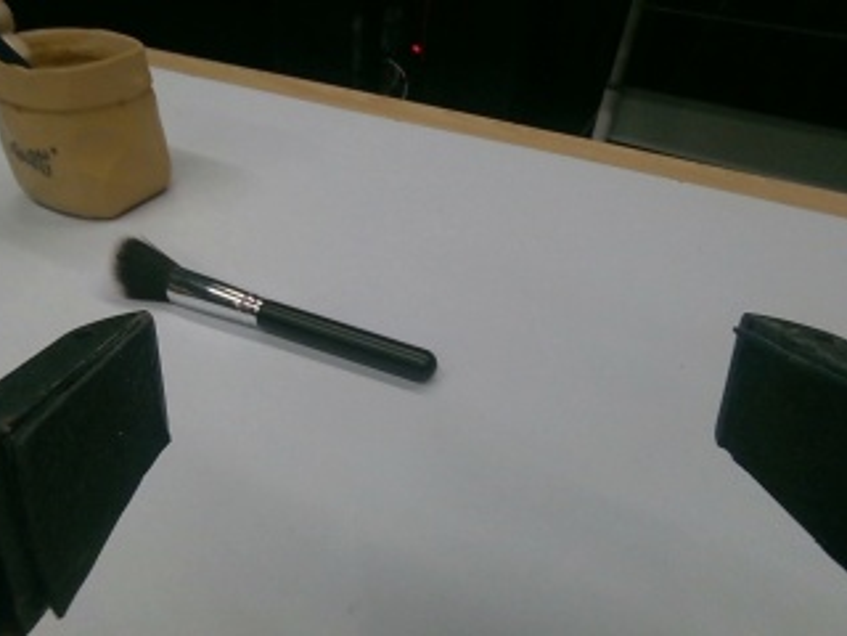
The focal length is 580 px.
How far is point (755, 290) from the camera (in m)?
0.272
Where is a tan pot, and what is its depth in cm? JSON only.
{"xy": [80, 123], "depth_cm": 27.2}
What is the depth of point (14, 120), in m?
0.276
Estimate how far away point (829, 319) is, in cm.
25.6
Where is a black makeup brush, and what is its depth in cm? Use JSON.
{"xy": [271, 319], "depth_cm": 22.7}
